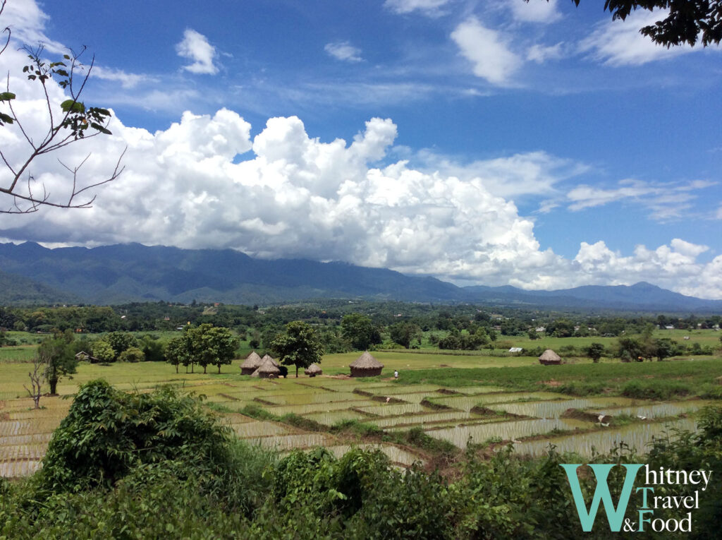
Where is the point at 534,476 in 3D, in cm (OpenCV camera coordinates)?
(206, 246, 548)

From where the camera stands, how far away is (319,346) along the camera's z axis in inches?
1608

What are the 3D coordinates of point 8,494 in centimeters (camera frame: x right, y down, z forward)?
(-494, 315, 645)

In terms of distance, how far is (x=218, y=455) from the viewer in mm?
7828

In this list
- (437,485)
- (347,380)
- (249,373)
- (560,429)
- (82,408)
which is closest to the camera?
(437,485)

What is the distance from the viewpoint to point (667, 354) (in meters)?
46.7

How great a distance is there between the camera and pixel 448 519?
17.8ft

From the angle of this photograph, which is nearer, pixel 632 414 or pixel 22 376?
pixel 632 414

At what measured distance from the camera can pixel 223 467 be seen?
771cm

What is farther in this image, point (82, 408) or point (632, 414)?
point (632, 414)

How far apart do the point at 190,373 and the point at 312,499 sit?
43703mm

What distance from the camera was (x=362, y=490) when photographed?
6.19 m

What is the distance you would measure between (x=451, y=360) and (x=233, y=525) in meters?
49.4

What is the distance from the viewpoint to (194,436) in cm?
784

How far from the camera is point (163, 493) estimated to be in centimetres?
539

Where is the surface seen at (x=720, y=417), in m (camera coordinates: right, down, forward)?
(5.88, 2.41, 7.52)

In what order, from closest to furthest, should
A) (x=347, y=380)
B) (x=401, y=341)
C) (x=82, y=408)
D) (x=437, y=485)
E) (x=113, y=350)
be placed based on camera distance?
(x=437, y=485), (x=82, y=408), (x=347, y=380), (x=113, y=350), (x=401, y=341)

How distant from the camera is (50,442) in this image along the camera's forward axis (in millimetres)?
7340

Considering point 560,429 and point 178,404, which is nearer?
point 178,404

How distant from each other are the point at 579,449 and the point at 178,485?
11541 millimetres

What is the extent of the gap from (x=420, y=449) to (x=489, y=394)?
43.8 ft

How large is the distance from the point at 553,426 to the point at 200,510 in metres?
15.5

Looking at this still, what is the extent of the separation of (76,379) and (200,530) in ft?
135
